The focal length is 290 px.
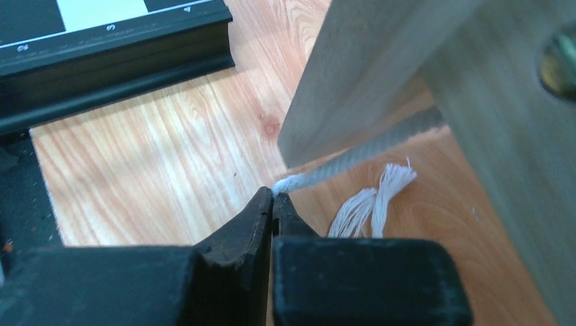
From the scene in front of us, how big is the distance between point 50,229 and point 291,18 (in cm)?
18.6

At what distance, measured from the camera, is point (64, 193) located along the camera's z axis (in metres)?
0.141

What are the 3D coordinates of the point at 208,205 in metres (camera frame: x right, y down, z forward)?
(-0.039, 0.022, 0.148)

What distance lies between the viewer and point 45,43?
0.123m

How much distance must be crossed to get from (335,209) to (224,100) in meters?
0.087

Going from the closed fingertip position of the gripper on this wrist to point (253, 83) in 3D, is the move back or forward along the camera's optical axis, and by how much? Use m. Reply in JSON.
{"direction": "forward", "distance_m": 0.024}

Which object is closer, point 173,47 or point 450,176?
point 173,47

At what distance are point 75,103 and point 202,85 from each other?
6.5 centimetres

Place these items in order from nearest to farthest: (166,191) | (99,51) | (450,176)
1. (99,51)
2. (166,191)
3. (450,176)

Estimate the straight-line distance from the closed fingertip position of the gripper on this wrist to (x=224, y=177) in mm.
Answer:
28

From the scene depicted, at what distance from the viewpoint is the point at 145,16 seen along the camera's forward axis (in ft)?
0.440

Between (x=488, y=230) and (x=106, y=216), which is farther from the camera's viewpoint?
(x=488, y=230)

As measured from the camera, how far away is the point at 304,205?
154 millimetres

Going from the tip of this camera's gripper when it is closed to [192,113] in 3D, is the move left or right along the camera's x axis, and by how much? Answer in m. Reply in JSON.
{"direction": "left", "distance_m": 0.046}

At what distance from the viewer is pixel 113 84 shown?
0.151m

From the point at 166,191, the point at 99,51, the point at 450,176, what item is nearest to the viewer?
the point at 99,51

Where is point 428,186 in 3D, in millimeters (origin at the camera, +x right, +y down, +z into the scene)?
(82, 14, 166)

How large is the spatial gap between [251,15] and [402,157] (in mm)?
130

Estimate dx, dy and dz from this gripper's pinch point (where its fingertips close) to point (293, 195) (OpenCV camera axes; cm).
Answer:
(1.1, 0.0, 0.5)

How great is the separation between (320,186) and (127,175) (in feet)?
0.329

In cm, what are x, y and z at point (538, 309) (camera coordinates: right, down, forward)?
(13.3, 7.8, 15.2)

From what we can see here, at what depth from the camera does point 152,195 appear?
0.146 m

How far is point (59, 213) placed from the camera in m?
0.138

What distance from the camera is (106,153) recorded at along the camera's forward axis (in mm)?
149

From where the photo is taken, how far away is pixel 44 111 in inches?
5.70

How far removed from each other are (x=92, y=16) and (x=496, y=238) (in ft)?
0.769

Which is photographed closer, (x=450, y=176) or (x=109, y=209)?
(x=109, y=209)
